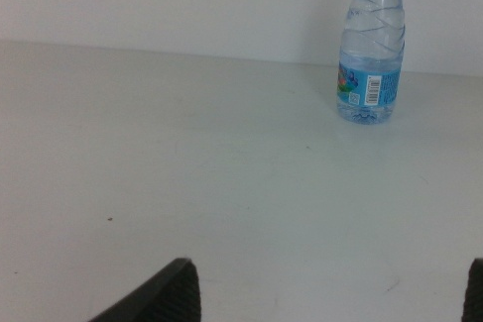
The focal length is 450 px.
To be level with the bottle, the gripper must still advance 14.0 inches.
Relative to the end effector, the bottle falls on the right.
